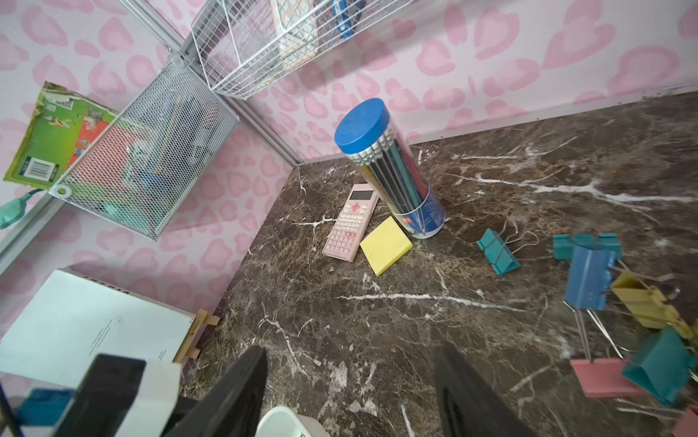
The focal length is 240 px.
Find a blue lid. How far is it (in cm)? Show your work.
Position in the image: (362, 126)
Edge pixels: (340, 148), (384, 104)
Apparent span = √((384 − 340)² + (148 − 104)²) = 62 px
Physical span ≈ 6.4 cm
Depth = focal length × physical span / apparent span = 240 × 6.4 / 62 = 24.8 cm
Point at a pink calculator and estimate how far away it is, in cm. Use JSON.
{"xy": [347, 232], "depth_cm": 48.0}
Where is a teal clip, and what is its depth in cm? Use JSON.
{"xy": [607, 241], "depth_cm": 24.9}
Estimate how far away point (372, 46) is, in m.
0.435
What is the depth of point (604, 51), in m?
0.312
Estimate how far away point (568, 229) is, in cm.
28.1
